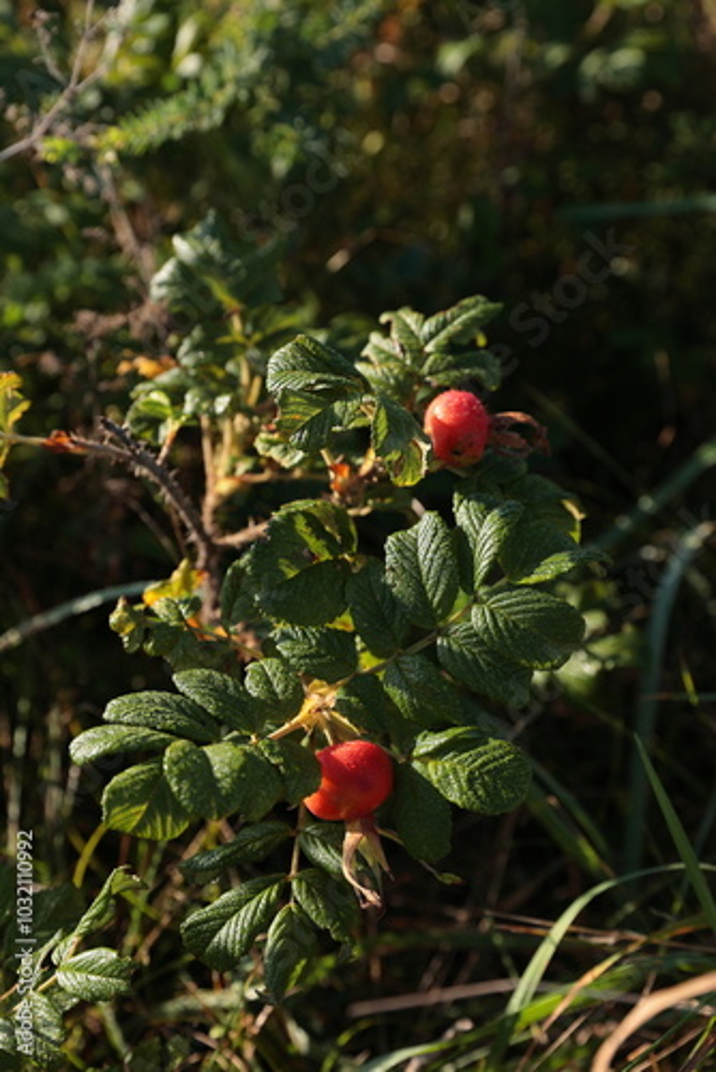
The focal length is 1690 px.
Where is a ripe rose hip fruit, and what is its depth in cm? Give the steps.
Location: (350, 781)
Opposite edges: (318, 817), (382, 749)
Size in the image = √((382 - 318)² + (817 - 749)²) = 93 px
Real size ≈ 2.4 cm
Distance = focal length · real size / size in the image = 1690 · 2.4 / 93 = 43.6 cm
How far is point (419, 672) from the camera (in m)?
0.435
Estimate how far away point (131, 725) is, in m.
0.431
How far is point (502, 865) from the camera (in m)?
0.606
